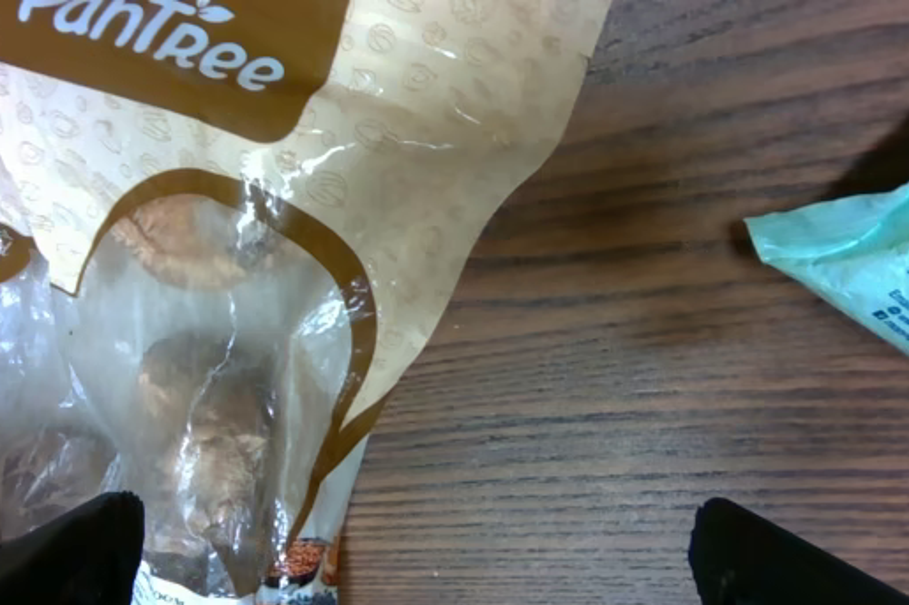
Measured only along the gripper's pointing direction, how far away from the fingertips is the packet at 886,253 in centimeters? Number only.
1.3
I'm trying to aim at the packet at 886,253 — tell me the sideways and up/down shift. (Unit: centimeters) Number only. Positive means left and up.
[-7.3, 4.3]
